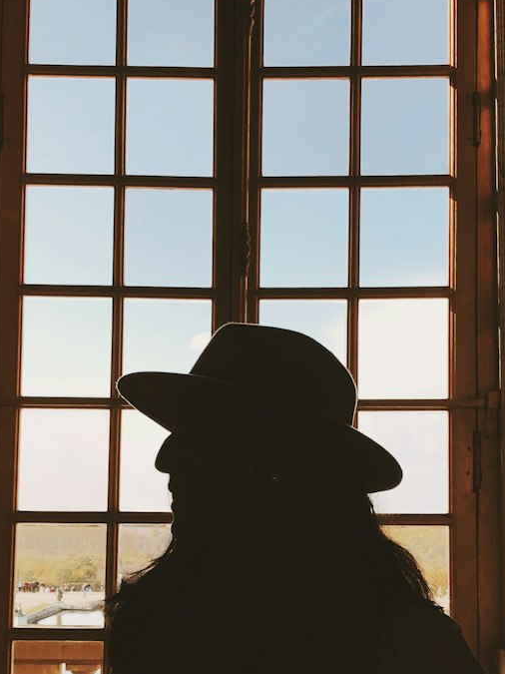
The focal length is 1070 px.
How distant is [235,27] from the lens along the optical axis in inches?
140

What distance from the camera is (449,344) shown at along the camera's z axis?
11.1 ft

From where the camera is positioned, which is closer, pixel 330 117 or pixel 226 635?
pixel 226 635

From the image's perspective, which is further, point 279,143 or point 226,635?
point 279,143

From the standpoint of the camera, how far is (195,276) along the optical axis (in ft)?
11.3

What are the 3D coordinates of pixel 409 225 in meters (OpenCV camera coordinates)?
(0.50, -0.35, 3.46)

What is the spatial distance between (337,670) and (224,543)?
0.16 meters

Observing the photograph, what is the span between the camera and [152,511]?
3.31 metres

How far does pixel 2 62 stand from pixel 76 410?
1161 millimetres

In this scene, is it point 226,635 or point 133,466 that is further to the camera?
point 133,466

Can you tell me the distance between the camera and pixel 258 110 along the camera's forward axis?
11.6 ft

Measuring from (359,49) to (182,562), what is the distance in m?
2.78

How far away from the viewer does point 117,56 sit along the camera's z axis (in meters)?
3.56

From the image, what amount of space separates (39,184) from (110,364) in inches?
24.8

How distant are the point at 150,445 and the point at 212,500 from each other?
2371mm

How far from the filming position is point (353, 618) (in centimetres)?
97

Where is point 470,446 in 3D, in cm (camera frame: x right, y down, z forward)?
(67, 34, 328)

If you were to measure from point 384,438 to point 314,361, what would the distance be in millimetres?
2321

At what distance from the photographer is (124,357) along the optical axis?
340 cm

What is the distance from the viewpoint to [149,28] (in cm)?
359

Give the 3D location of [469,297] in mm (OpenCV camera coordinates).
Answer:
(680, -123, 3375)
